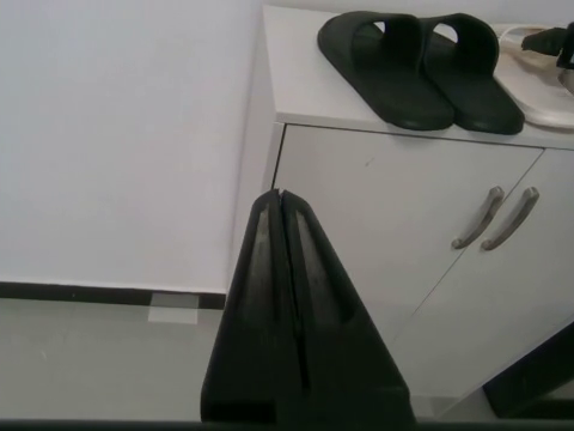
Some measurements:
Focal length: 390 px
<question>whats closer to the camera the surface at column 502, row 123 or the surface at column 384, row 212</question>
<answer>The surface at column 502, row 123.</answer>
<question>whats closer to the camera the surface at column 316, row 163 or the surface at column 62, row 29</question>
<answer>The surface at column 316, row 163.</answer>
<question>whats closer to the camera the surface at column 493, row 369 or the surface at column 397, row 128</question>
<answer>The surface at column 397, row 128.</answer>
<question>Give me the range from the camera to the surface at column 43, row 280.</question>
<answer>About 733 millimetres.</answer>
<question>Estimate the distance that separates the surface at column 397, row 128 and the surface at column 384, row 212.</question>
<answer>About 87 millimetres.</answer>
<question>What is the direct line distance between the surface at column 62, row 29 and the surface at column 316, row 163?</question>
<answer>About 356 millimetres.</answer>
